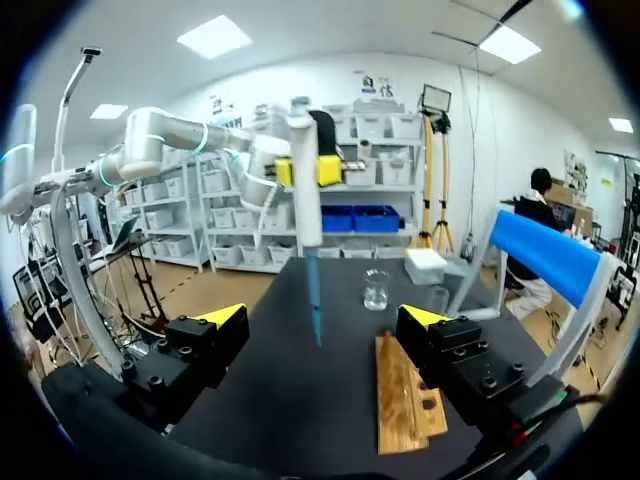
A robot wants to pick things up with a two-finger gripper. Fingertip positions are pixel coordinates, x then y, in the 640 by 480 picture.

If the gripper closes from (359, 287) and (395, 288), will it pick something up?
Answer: Yes

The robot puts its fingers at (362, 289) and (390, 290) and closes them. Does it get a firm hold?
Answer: Yes

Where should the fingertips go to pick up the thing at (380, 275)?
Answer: [[360, 286], [393, 288]]

